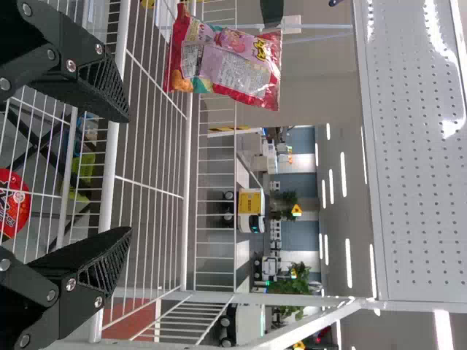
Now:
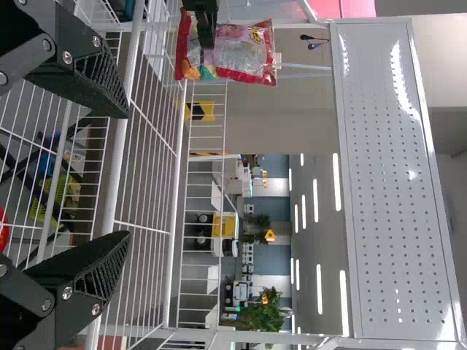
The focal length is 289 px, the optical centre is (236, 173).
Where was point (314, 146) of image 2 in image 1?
[340, 115]
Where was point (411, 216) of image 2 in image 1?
[444, 172]
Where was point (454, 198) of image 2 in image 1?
out of view
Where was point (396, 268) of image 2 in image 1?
[427, 227]
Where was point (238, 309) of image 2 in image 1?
[267, 283]
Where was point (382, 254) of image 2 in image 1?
[411, 214]
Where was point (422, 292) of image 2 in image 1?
[457, 252]
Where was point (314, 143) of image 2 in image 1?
[339, 111]
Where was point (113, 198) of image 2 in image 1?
[112, 152]
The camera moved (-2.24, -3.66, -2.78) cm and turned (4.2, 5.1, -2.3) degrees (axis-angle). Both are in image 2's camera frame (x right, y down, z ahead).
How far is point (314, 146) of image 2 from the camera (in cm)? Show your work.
In image 1: (340, 115)
Lens distortion: small
With the camera's turn undone = (340, 115) rotated by (-4.2, -5.1, 2.3) degrees = (313, 142)
Shift in y = 142 - 146 = -4 px, too small to triangulate
Estimated depth ≈ 225.3 cm
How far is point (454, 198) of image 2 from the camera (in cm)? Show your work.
In image 1: out of view, so can't triangulate
Estimated depth ≈ 231.1 cm
